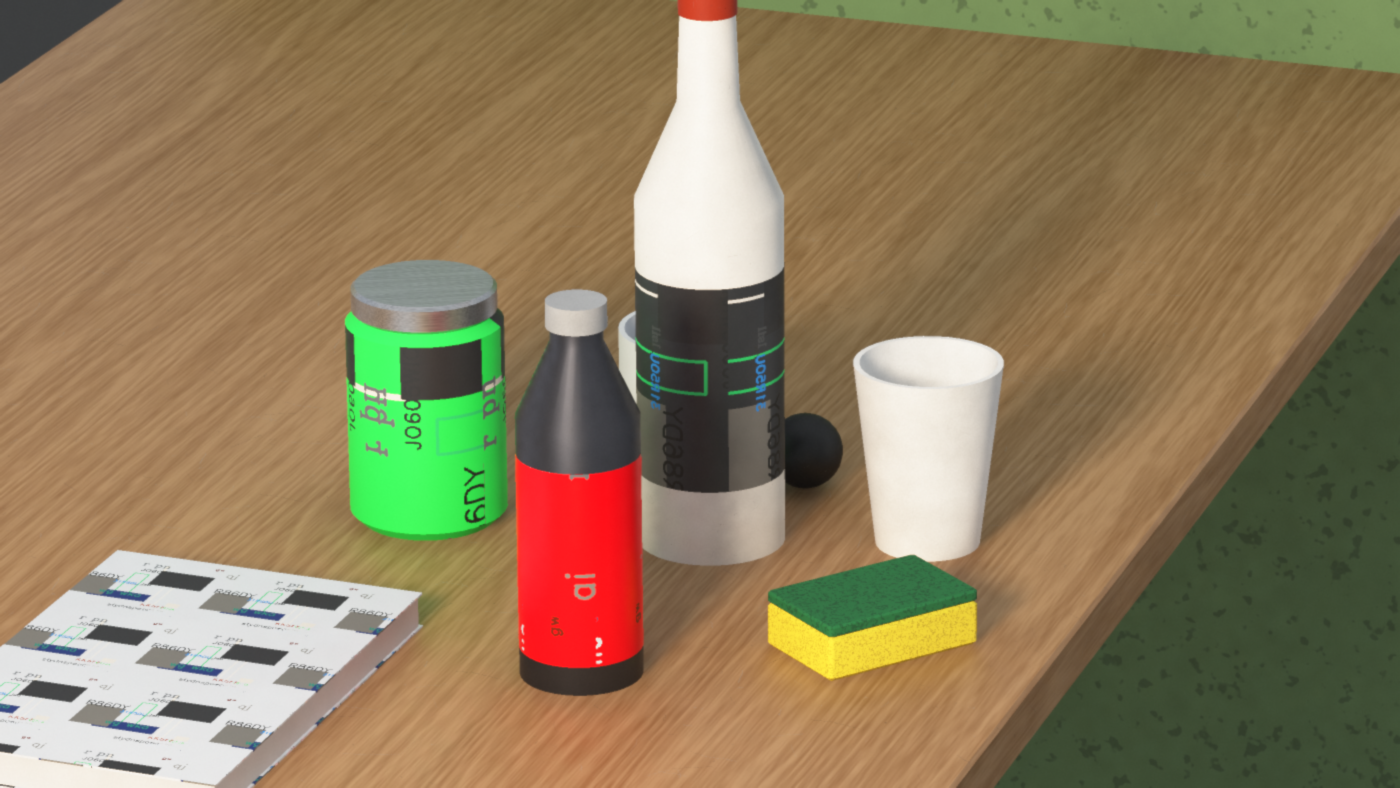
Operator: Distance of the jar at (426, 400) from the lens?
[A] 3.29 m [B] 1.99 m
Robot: A
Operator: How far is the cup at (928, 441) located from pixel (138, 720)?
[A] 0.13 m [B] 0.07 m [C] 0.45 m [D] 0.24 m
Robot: C
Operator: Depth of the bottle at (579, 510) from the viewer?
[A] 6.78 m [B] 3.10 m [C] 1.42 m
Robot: B
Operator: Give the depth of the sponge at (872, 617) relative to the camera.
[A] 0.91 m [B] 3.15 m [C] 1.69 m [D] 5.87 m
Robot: B
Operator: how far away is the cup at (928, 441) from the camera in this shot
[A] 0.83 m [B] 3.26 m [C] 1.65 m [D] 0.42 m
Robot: B
